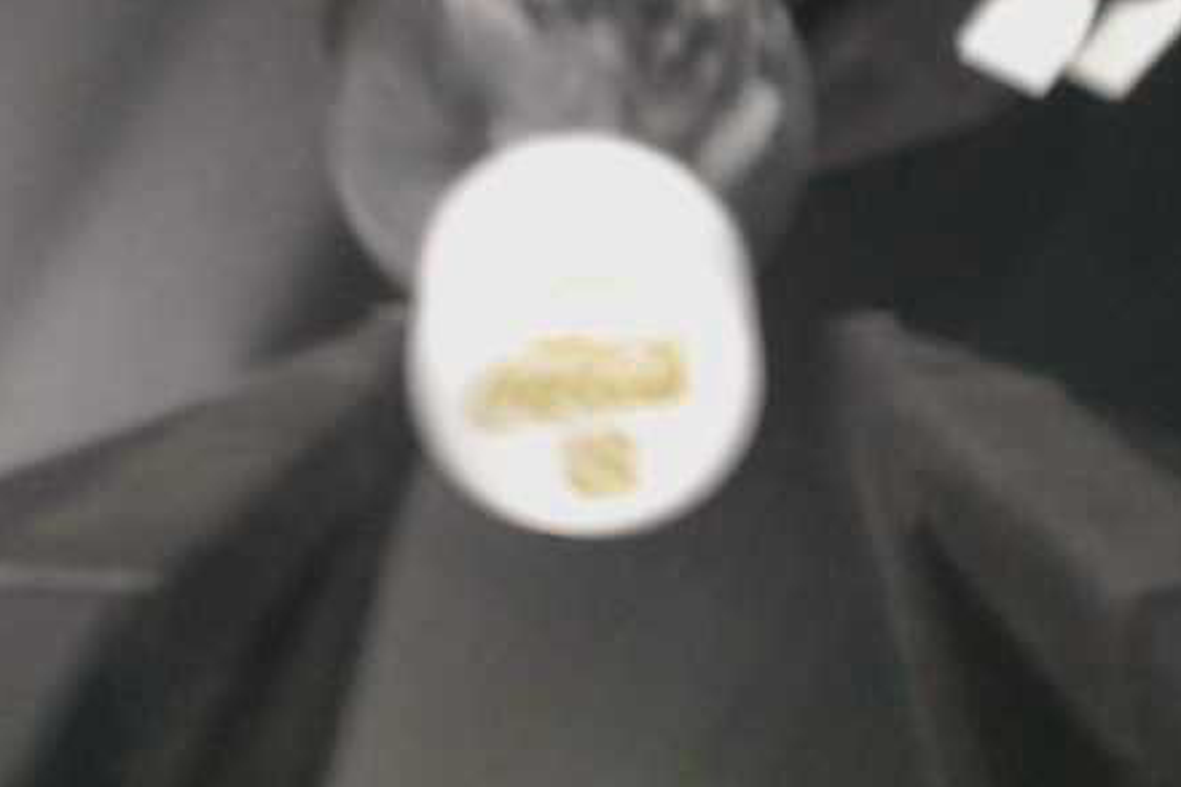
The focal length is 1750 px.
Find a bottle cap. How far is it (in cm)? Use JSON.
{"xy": [583, 331], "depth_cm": 15.6}
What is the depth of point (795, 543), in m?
0.387
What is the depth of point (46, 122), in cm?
34.9
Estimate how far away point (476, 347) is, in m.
0.156
